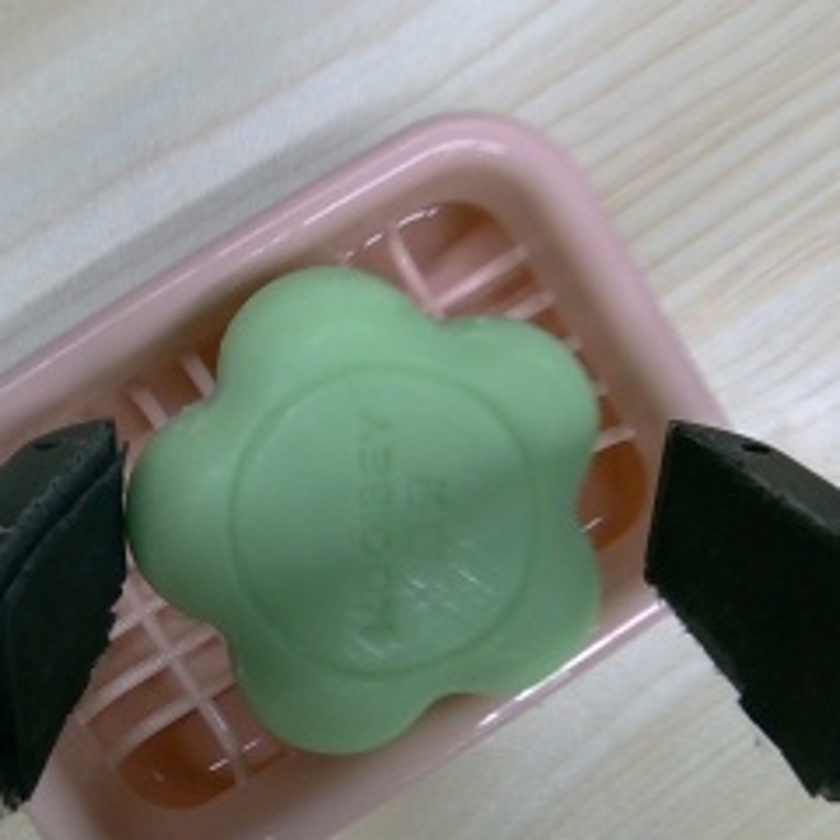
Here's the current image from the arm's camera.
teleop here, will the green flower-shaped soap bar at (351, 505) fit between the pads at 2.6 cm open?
nope

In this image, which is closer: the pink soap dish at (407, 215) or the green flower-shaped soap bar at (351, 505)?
It's the green flower-shaped soap bar.

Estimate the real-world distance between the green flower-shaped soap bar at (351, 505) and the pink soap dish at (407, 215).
About 0.054 m apart.

